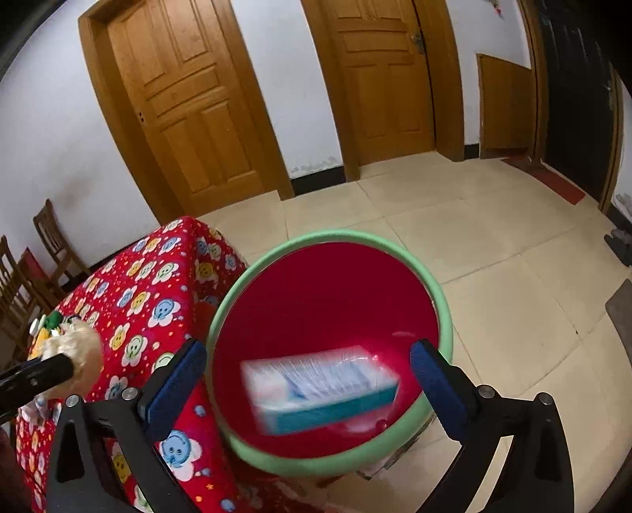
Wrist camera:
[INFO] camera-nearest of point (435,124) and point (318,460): point (318,460)
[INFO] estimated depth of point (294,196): 153.9 centimeters
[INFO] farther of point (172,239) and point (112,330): point (172,239)
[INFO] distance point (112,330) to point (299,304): 25.2 centimeters
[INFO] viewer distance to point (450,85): 111.5 centimeters
